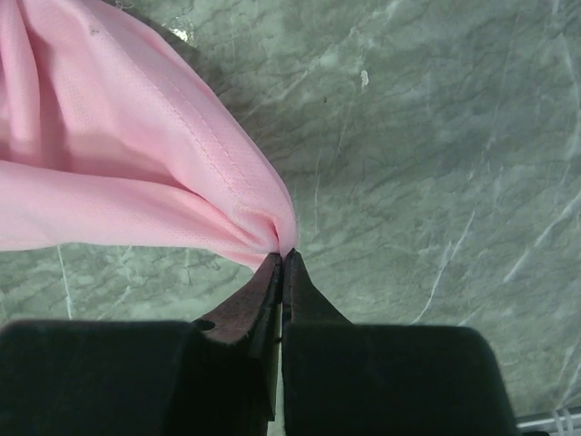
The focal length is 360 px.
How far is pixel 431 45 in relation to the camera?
16.8 cm

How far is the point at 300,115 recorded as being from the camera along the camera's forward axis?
0.18 meters

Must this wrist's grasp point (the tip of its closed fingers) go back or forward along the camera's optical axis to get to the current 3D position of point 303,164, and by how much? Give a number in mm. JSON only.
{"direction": "forward", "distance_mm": 41}

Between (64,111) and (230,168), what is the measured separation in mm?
90

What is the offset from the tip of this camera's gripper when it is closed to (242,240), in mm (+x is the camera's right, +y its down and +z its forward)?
(-21, -7, 22)

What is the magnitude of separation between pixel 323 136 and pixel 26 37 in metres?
0.14

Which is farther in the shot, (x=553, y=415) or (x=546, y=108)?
(x=553, y=415)

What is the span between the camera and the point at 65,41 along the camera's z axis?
0.517 feet

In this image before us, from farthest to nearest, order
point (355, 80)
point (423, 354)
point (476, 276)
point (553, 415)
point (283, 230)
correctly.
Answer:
point (553, 415), point (476, 276), point (355, 80), point (283, 230), point (423, 354)

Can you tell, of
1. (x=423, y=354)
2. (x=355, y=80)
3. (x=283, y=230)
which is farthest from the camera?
(x=355, y=80)

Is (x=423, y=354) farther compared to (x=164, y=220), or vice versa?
(x=164, y=220)

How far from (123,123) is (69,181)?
0.04 meters

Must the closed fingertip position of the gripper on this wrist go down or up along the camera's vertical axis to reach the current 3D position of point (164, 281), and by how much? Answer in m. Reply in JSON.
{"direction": "down", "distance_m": 0.021}

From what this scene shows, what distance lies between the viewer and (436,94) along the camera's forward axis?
17.7cm

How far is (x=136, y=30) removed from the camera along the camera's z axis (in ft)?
0.52

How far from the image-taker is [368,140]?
186mm

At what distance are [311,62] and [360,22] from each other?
2.8 centimetres

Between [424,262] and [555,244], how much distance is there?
8.1 centimetres

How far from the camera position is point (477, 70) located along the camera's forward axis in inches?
6.81

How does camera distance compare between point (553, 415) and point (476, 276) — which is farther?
point (553, 415)

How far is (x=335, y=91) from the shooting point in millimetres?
176

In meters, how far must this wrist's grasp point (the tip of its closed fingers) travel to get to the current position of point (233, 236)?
0.04

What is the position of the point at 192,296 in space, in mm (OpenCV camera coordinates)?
(-66, 50, 224)

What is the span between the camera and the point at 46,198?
0.17 m

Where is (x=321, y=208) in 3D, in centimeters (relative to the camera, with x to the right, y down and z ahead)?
(1.4, -0.5, 20.2)

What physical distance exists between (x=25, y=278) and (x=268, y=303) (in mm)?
203

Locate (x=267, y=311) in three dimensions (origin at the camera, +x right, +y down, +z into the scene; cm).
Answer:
(-0.7, 2.3, 8.6)
